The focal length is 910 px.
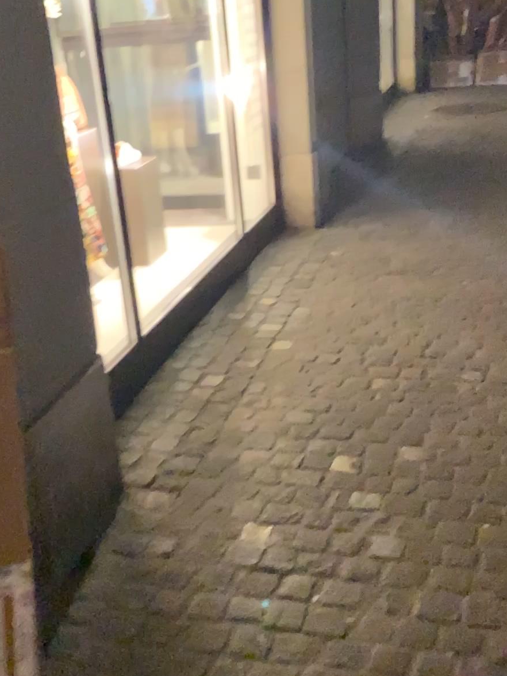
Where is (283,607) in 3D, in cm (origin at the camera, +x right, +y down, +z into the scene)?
(7, 63, 213)

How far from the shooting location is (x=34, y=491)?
2246mm

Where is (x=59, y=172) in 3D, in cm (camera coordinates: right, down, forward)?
(-48, -41, 226)

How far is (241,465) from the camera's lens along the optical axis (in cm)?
281

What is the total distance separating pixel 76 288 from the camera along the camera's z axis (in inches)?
92.0

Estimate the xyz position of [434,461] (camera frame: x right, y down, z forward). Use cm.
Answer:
(55, 37, 274)

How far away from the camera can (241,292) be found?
4317mm

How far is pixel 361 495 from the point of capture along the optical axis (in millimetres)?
2593

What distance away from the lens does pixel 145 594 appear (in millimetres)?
2206

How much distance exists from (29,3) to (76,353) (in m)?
0.85

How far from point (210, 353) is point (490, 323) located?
117cm

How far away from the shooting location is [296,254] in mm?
4873

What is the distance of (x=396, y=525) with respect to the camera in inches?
95.7

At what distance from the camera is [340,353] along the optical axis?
3.56m
